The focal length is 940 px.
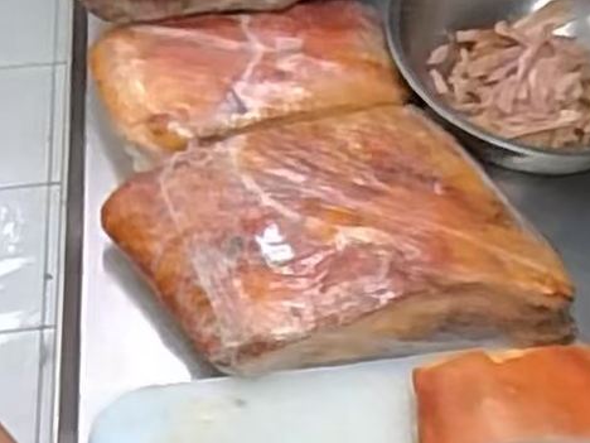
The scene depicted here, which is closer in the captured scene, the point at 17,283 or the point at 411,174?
the point at 411,174

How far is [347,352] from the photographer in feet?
2.00

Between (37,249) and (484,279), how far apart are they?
4.009 feet

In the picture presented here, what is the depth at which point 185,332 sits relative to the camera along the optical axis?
2.043ft

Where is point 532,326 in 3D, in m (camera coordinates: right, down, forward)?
(0.157, 0.069, 0.616)

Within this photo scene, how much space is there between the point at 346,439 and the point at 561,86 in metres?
0.34

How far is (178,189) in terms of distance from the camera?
650mm

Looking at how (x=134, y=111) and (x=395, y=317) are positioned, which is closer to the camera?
(x=395, y=317)

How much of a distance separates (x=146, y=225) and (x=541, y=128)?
32.1cm

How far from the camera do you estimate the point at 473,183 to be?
0.65 meters

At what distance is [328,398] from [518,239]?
6.49 inches

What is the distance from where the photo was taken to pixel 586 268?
2.350ft

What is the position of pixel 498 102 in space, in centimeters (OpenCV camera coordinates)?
(16.3, -9.5, 74.9)

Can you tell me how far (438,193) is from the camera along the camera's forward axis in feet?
2.12

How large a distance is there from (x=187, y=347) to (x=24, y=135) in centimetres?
142.9

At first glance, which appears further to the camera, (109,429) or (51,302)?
(51,302)

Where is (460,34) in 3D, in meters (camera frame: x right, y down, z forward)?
(0.141, -0.159, 0.796)

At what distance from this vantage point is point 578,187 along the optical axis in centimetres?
70.4

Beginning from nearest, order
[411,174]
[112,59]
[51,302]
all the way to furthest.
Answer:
[411,174]
[112,59]
[51,302]

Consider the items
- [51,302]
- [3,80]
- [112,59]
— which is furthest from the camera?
[3,80]

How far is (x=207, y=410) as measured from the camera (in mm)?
594

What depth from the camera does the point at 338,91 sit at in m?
0.70

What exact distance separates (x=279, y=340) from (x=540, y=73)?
0.32 metres
